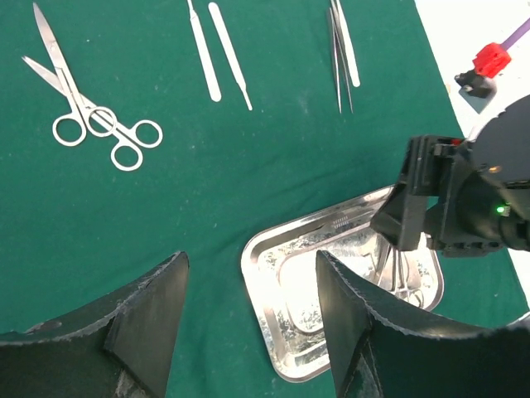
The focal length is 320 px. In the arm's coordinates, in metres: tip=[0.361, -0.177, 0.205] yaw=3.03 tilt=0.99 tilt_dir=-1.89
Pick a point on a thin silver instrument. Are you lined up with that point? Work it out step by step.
Thin silver instrument: pixel (236, 66)
Where the gripper would land if lowered vertically: (202, 246)
Error right in the image ≈ 0.031 m
Error up in the image ≈ 0.198 m
Image right, in the arm's axes = (cos(yaw), sin(yaw)) = (cos(3.03), sin(3.03)) = (-0.994, 0.111)
Image up, in the arm's axes = (-sin(yaw), cos(yaw)) = (-0.111, -0.994)
Move = error right * image right + error up * image up = 0.031 * (-0.994, 0.111) + 0.198 * (-0.111, -0.994) = (-0.053, -0.193) m
Goal = tip + move = (0.361, -0.177) + (-0.053, -0.193) = (0.308, -0.370) m
Length of the move = sqrt((-0.053)^2 + (-0.193)^2) = 0.200 m
Lined up (within 0.02 m)? 0.200 >= 0.02, so no
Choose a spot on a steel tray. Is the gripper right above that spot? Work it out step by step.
Steel tray: pixel (278, 256)
Where the gripper would land if lowered vertically: (202, 246)
Error right in the image ≈ 0.082 m
Error up in the image ≈ -0.010 m
Image right, in the arm's axes = (cos(yaw), sin(yaw)) = (cos(3.03), sin(3.03)) = (-0.994, 0.111)
Image up, in the arm's axes = (-sin(yaw), cos(yaw)) = (-0.111, -0.994)
Move = error right * image right + error up * image up = 0.082 * (-0.994, 0.111) + (-0.010) * (-0.111, -0.994) = (-0.080, 0.019) m
Goal = tip + move = (0.361, -0.177) + (-0.080, 0.019) = (0.281, -0.158) m
Length of the move = sqrt((-0.080)^2 + 0.019^2) = 0.082 m
Lined up (within 0.02 m)? 0.082 >= 0.02, so no
